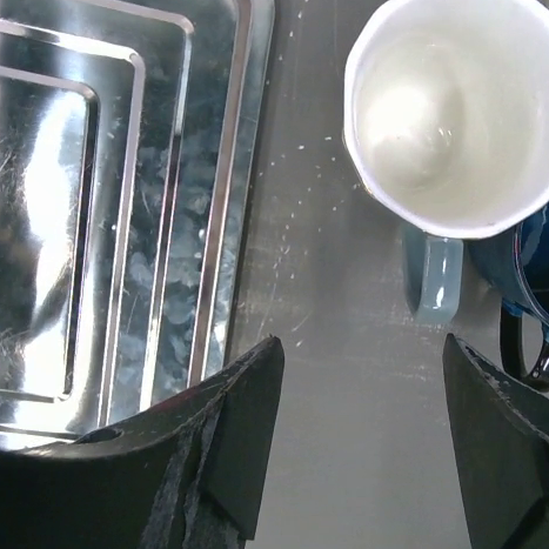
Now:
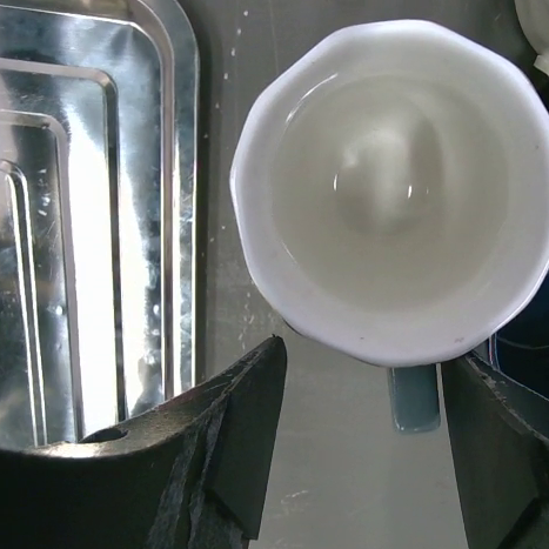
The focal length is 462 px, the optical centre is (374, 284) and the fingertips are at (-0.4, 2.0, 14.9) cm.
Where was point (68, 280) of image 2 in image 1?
[124, 199]
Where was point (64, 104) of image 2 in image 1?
[147, 41]
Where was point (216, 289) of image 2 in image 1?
[259, 220]
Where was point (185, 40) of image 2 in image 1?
out of view
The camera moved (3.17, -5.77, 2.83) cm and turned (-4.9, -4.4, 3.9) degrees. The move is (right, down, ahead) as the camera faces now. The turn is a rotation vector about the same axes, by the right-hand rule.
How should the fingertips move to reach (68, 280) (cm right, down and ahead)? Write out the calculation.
Same point in image 1: (124, 199)
Lens distortion: small
Without the rotation = (124, 199) rotated by (4.9, 4.4, -3.9) degrees = (158, 177)
Shift in y = 177 − 280 = -103 px
Pixels from centre = 177 − 284 = -107 px
Depth = (focal length × move down − pixels from centre × move ahead) / shift = (462 × (-5.77) − (-107) × 2.83) / (-103) = (-2665.74 − (-302.81)) / (-103) = -2362.93 / (-103) = 22.9 cm
Right of the camera ≈ -15.3 cm
Down from the camera ≈ -0.2 cm
Offset = (right, down, depth) − fingertips = (-15.3, -0.2, 22.9) − (-0.4, 2.0, 14.9) = (-14.9, -2.2, 8.0) cm
Between the fingers? no
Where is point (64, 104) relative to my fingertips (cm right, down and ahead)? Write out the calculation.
Same point in image 1: (147, 41)
Lens distortion: small
Without the rotation = (147, 41) rotated by (4.9, 4.4, -3.9) degrees = (163, 14)
Shift in x = 163 − 64 = 99 px
Pixels from centre = 163 − 374 = -211 px
Depth = (focal length × move right − pixels from centre × move ahead) / shift = (462 × 3.17 − (-211) × 2.83) / 99 = (1464.54 − (-597.13)) / 99 = 2061.67 / 99 = 20.8 cm
Right of the camera ≈ -14.2 cm
Down from the camera ≈ -8.3 cm
Offset = (right, down, depth) − fingertips = (-14.2, -8.3, 20.8) − (-0.4, 2.0, 14.9) = (-13.8, -10.3, 5.9) cm
Between the fingers? no
